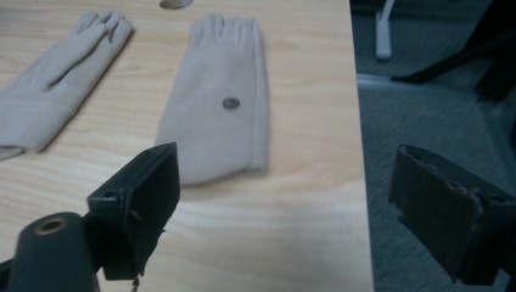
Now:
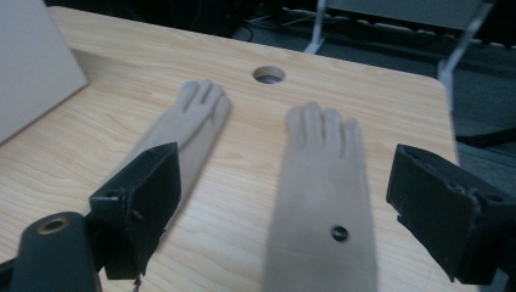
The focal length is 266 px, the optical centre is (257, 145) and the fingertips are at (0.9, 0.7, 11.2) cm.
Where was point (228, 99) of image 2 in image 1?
[129, 23]
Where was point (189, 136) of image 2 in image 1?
[82, 54]
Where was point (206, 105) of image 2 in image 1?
[102, 25]
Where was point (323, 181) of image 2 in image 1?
[217, 67]
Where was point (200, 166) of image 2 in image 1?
[96, 78]
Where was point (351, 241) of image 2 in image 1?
[241, 107]
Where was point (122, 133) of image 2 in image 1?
[9, 66]
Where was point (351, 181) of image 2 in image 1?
[247, 65]
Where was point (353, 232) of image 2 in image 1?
[245, 101]
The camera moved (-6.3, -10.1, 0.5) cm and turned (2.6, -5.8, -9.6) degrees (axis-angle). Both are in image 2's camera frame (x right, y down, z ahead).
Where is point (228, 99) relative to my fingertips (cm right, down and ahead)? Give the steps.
Match in image 1: (129, 23)
Lens distortion: small
Corrected for the turn = (129, 23) rotated by (-2.6, 5.8, 9.6) degrees = (182, 25)
Parallax in y = 25 - 99 = -74 px
Pixels from centre = 25 - 145 = -120 px
Depth = (focal length * move down - pixels from centre * move ahead) / parallax = (266 * (-10.1) - (-120) * 0.5) / (-74) = (-2686.6 - (-60)) / (-74) = -2626.6 / (-74) = 35.5 cm
Right of the camera = (x - centre x) * depth / focal length = (228 - 257) * 35.5 / 266 = -3.9 cm
Down from the camera = (y - centre y) * depth / focal length = (99 - 145) * 35.5 / 266 = -6.1 cm
From the fingertips = (right, down, depth) - fingertips = (-3.9, -6.1, 35.5) - (0.9, 0.7, 11.2) = (-4.8, -6.8, 24.3) cm
Would the fingertips close on that exact spot? no
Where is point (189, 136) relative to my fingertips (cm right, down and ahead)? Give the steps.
Match in image 1: (82, 54)
Lens distortion: small
Corrected for the turn = (82, 54) rotated by (-2.6, 5.8, 9.6) degrees = (136, 48)
Parallax in y = 48 - 136 = -88 px
Pixels from centre = 48 - 145 = -97 px
Depth = (focal length * move down - pixels from centre * move ahead) / parallax = (266 * (-10.1) - (-97) * 0.5) / (-88) = (-2686.6 - (-48.5)) / (-88) = -2638.1 / (-88) = 30.0 cm
Right of the camera = (x - centre x) * depth / focal length = (189 - 257) * 30.0 / 266 = -7.7 cm
Down from the camera = (y - centre y) * depth / focal length = (136 - 145) * 30.0 / 266 = -1.0 cm
From the fingertips = (right, down, depth) - fingertips = (-7.7, -1.0, 30.0) - (0.9, 0.7, 11.2) = (-8.6, -1.7, 18.8) cm
Would the fingertips close on that exact spot? no
